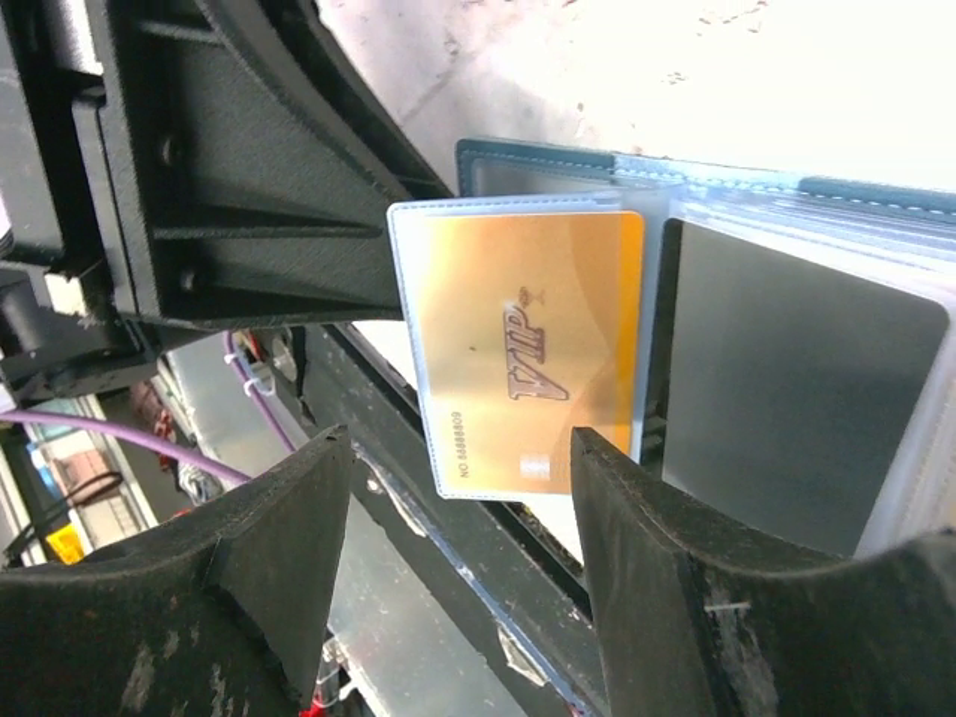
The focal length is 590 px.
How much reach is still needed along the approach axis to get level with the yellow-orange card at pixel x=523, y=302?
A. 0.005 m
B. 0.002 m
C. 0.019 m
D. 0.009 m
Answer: C
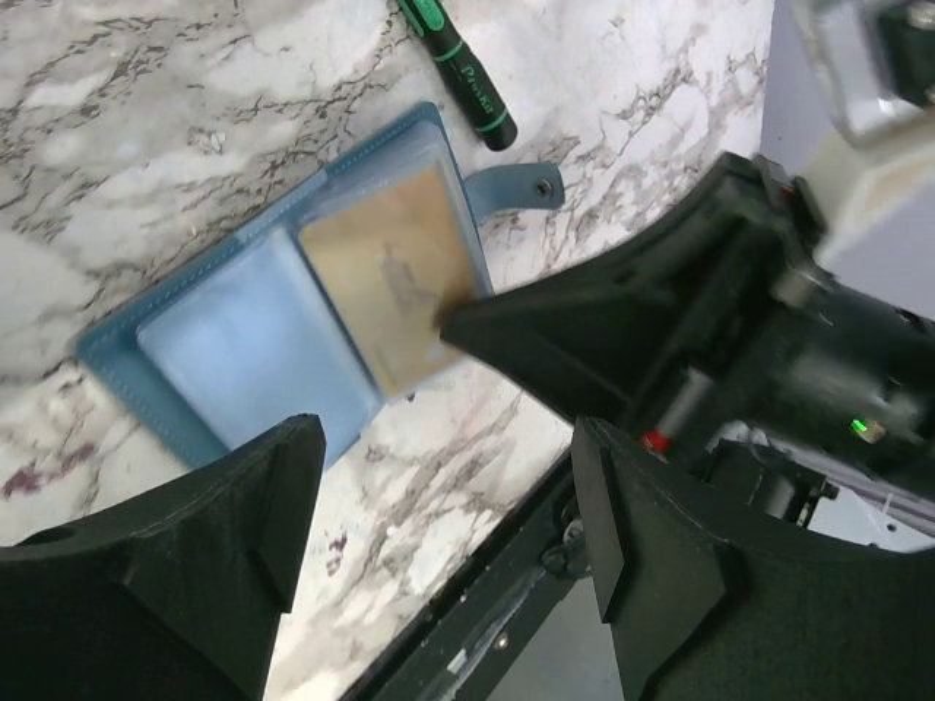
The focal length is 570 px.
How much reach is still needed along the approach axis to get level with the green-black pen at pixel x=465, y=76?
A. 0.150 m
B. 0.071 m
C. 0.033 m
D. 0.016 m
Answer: A
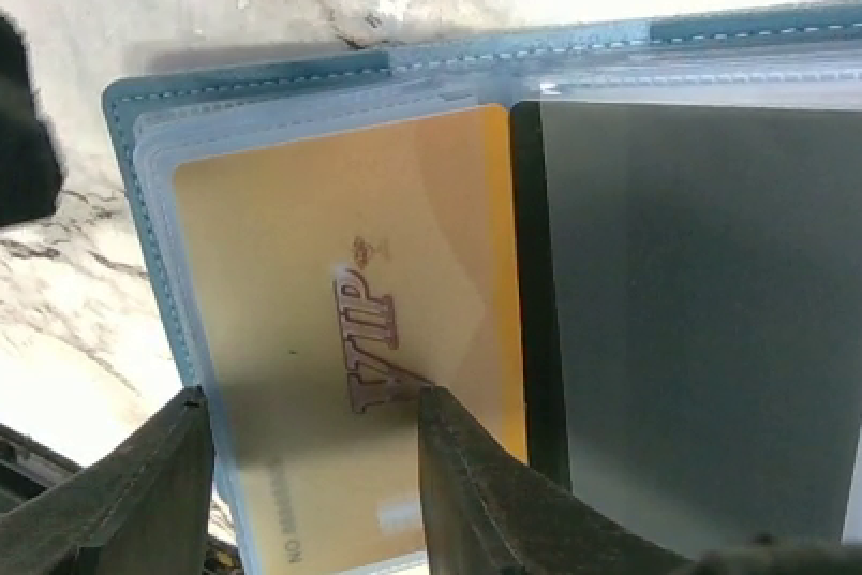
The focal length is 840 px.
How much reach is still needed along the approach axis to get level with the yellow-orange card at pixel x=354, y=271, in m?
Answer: 0.011 m.
